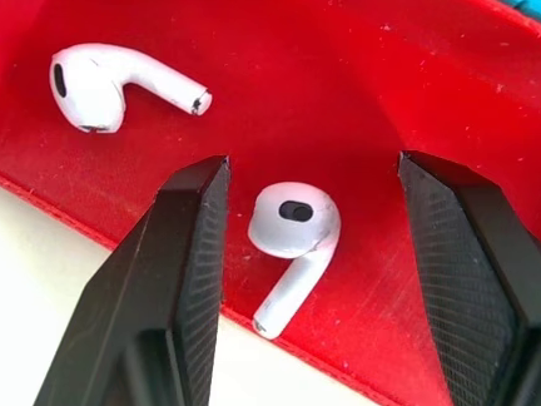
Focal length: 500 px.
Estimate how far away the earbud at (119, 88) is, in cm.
10.6
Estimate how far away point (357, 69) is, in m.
0.113
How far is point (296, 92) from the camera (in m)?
0.113
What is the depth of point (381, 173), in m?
0.109
